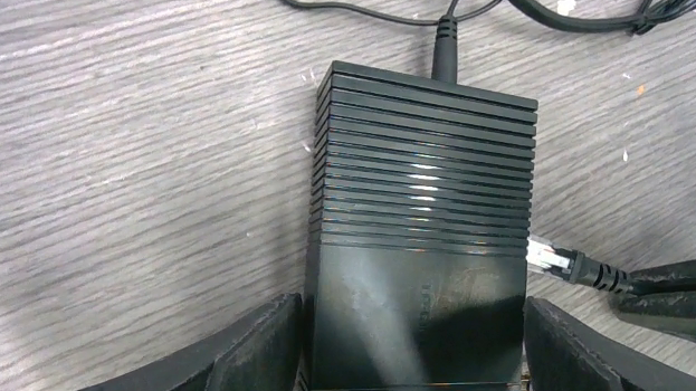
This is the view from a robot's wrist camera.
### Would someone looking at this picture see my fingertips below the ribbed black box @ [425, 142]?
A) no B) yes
B)

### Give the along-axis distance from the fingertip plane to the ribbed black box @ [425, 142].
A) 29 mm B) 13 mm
A)

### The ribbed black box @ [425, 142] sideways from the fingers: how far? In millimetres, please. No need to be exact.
4 mm to the right

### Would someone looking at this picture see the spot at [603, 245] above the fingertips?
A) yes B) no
A)

